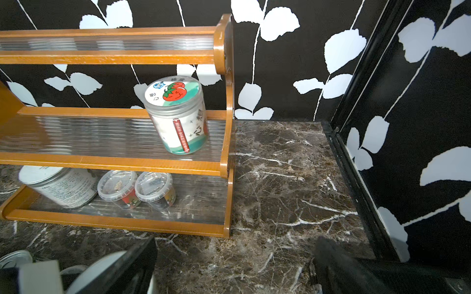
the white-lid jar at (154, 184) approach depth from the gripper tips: 20.2 cm
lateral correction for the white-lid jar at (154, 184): Left
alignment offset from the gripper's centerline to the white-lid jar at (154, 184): Left: 15.9 cm; down: 11.4 cm
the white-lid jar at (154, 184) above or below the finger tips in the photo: Above
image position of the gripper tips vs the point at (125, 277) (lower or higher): Higher
